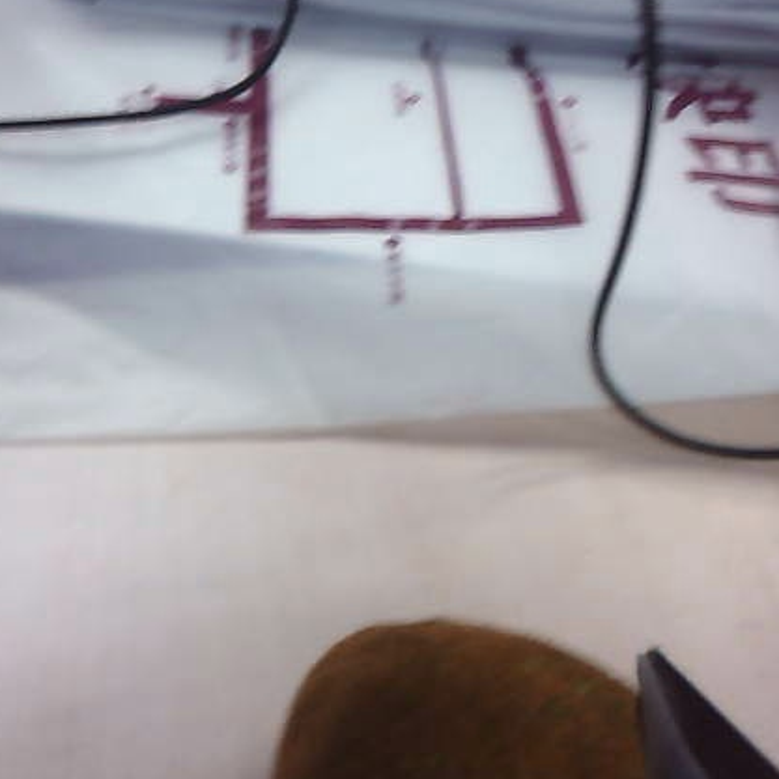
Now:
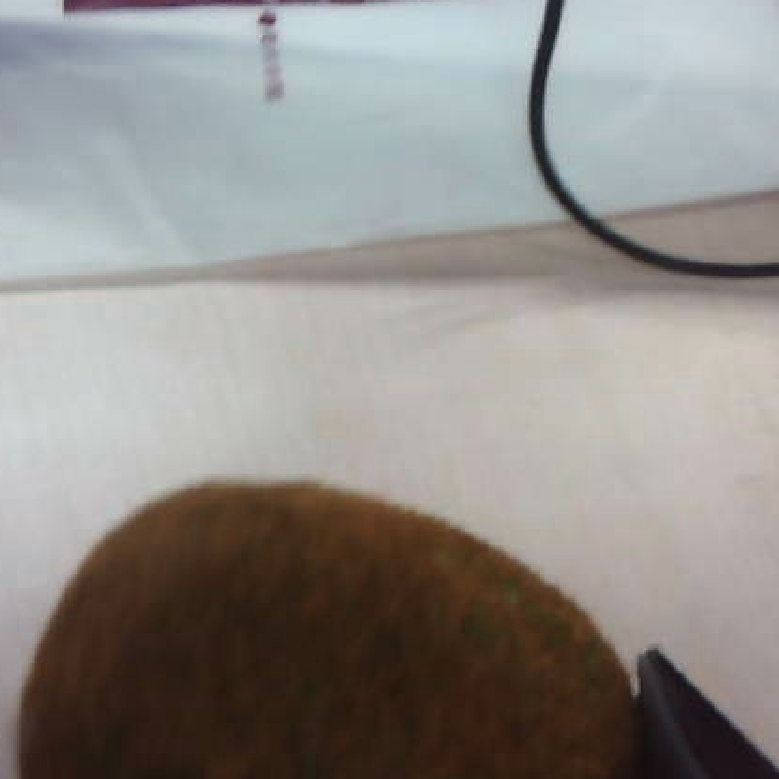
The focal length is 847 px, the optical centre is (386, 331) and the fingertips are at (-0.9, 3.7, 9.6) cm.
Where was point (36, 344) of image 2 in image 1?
[206, 484]
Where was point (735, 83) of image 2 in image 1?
[743, 308]
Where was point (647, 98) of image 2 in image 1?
[675, 318]
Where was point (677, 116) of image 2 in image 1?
[698, 333]
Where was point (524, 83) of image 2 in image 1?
[586, 300]
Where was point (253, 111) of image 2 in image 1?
[379, 312]
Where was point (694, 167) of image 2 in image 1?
[710, 372]
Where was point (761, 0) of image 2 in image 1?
[764, 242]
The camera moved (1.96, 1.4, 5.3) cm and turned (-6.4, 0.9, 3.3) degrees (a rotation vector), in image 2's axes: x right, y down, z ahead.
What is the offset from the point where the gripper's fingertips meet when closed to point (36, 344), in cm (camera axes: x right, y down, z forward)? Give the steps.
Match in image 1: (206, 484)
Lens distortion: small
Corrected for the turn = (206, 484) rotated by (6.4, -0.9, -3.3) degrees = (201, 399)
Disparity in x = 201 - 36 = 165 px
Pixels from centre = 201 - 386 = -185 px
Depth = (focal length * move right - pixels from centre * move ahead) / disparity = (847 * 1.96 - (-185) * 5.3) / 165 = (1660.12 - (-980.5)) / 165 = 2640.62 / 165 = 16.0 cm
Right of the camera = (x - centre x) * depth / focal length = (36 - 386) * 16.0 / 847 = -6.6 cm
Down from the camera = (y - centre y) * depth / focal length = (344 - 331) * 16.0 / 847 = 0.2 cm
From the fingertips = (right, down, depth) - fingertips = (-6.6, 0.2, 16.0) - (-0.9, 3.7, 9.6) = (-5.7, -3.5, 6.4) cm
Between the fingers? no
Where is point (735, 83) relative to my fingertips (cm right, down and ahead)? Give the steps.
Match in image 1: (743, 308)
Lens distortion: small
Corrected for the turn = (743, 308) rotated by (6.4, -0.9, -3.3) degrees = (726, 193)
Disparity in y = 193 - 83 = 110 px
Pixels from centre = 193 - 331 = -138 px
Depth = (focal length * move down - pixels from centre * move ahead) / disparity = (847 * 1.4 - (-138) * 5.3) / 110 = (1185.8 - (-731.4)) / 110 = 1917.2 / 110 = 17.4 cm
Right of the camera = (x - centre x) * depth / focal length = (735 - 386) * 17.4 / 847 = 7.2 cm
Down from the camera = (y - centre y) * depth / focal length = (83 - 331) * 17.4 / 847 = -5.1 cm
From the fingertips = (right, down, depth) - fingertips = (7.2, -5.1, 17.4) - (-0.9, 3.7, 9.6) = (8.1, -8.8, 7.8) cm
Between the fingers? no
